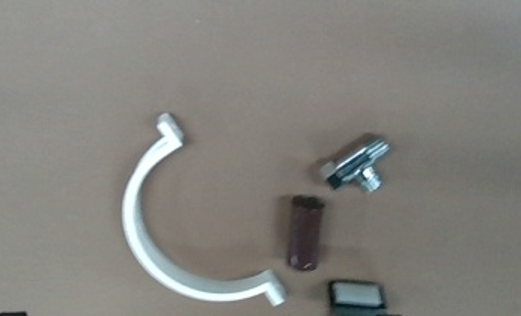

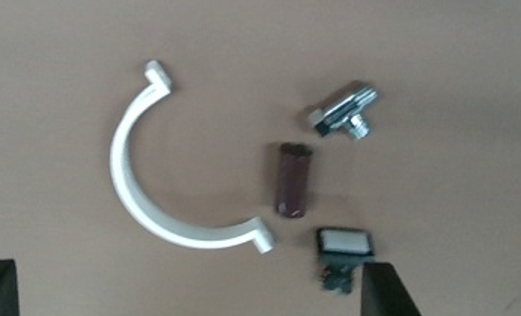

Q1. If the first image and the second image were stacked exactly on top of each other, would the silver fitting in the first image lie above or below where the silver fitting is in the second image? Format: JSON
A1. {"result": "below"}

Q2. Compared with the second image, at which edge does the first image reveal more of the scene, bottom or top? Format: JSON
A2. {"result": "top"}

